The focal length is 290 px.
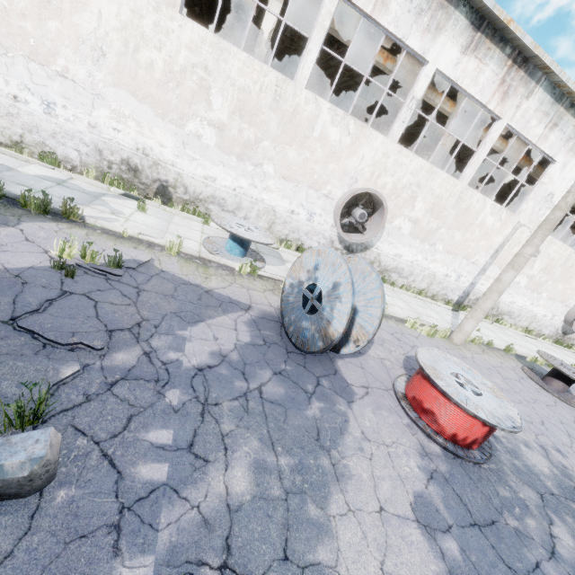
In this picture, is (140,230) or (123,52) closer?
(140,230)

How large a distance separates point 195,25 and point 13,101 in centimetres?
567

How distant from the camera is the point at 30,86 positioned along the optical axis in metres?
8.21

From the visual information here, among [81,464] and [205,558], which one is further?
[81,464]

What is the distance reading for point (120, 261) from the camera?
553 cm

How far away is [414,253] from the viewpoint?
13.8 m

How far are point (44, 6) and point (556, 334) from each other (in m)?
29.2

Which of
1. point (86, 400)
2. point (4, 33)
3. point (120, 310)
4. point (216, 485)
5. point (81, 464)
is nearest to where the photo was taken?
point (81, 464)

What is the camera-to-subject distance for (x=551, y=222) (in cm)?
884

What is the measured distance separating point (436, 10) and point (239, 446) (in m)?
13.6

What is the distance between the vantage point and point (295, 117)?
9.98 metres

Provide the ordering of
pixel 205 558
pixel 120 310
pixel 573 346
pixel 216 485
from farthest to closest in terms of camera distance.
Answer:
pixel 573 346 > pixel 120 310 > pixel 216 485 > pixel 205 558

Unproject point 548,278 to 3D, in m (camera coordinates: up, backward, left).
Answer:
(0.49, -16.61, -15.08)

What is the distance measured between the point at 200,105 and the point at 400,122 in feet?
23.6

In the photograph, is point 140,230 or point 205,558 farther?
point 140,230

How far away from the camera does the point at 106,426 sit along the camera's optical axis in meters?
3.04

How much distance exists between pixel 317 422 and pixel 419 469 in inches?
67.1

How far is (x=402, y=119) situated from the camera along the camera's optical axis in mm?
10750

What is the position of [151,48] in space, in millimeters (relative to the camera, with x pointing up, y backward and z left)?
(6962, -8359, 3958)

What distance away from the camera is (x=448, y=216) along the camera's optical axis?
1321cm

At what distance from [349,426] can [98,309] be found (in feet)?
14.2

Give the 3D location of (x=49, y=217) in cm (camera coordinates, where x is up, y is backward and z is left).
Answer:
(152, -626, 517)

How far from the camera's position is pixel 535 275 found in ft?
53.3
